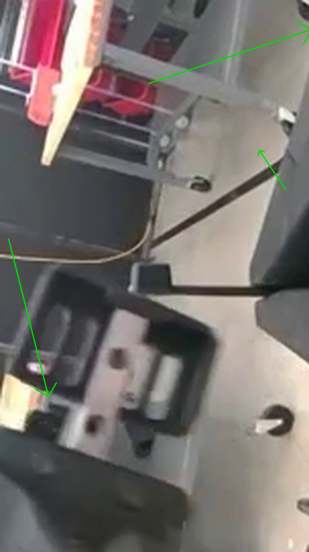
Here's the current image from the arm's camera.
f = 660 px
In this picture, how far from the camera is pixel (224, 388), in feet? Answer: 9.9 ft.
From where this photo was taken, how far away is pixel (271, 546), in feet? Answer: 7.6 ft.
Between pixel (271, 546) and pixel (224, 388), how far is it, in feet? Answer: 2.8 ft.
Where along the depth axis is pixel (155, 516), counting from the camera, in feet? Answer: 0.5 ft.
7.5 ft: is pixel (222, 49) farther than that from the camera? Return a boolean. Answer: True
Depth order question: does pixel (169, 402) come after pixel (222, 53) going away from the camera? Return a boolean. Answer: False
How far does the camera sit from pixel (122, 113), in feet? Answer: 13.9 ft.
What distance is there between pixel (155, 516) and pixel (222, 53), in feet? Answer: 9.8 ft.
